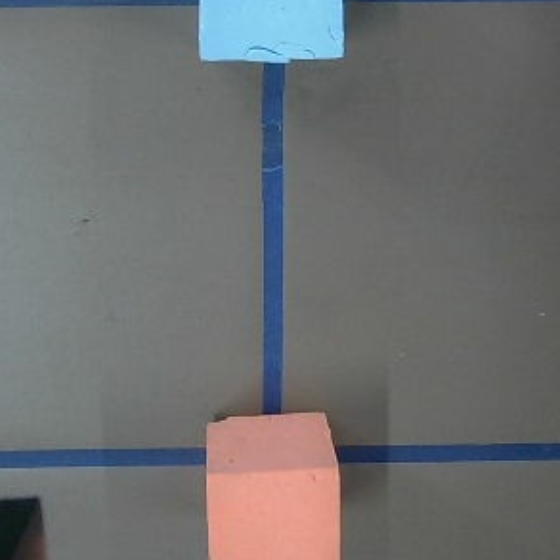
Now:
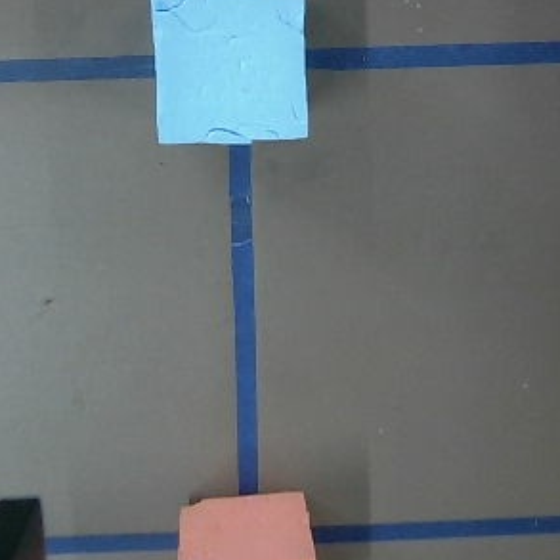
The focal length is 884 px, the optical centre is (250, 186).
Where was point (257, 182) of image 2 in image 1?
[288, 110]
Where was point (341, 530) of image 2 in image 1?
[360, 450]
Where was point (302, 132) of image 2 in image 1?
[338, 52]
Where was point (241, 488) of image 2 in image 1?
[265, 407]
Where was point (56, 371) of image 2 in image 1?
[91, 289]
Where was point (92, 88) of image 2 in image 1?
[133, 14]
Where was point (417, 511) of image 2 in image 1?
[434, 434]
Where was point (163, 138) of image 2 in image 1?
[204, 55]
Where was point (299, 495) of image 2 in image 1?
[320, 416]
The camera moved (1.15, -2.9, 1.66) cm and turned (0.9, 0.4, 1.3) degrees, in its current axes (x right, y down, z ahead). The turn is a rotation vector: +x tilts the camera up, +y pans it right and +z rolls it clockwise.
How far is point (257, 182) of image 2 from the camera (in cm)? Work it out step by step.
Same point in image 1: (288, 110)
Lens distortion: small
Without the rotation = (288, 110) rotated by (-0.9, -0.4, -1.3) degrees = (280, 123)
Parallax in y = 123 - 182 = -59 px
Pixels from centre = 123 - 186 = -63 px
Depth = (focal length * move down - pixels from centre * move ahead) / parallax = (884 * (-2.9) - (-63) * 1.66) / (-59) = (-2563.6 - (-104.58)) / (-59) = -2459.02 / (-59) = 41.7 cm
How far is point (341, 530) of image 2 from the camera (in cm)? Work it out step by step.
Same point in image 1: (360, 450)
Lens distortion: small
Without the rotation = (360, 450) rotated by (-0.9, -0.4, -1.3) degrees = (360, 462)
Parallax in y = 462 - 530 = -68 px
Pixels from centre = 462 - 186 = 276 px
Depth = (focal length * move down - pixels from centre * move ahead) / parallax = (884 * (-2.9) - 276 * 1.66) / (-68) = (-2563.6 - 458.16) / (-68) = -3021.76 / (-68) = 44.4 cm
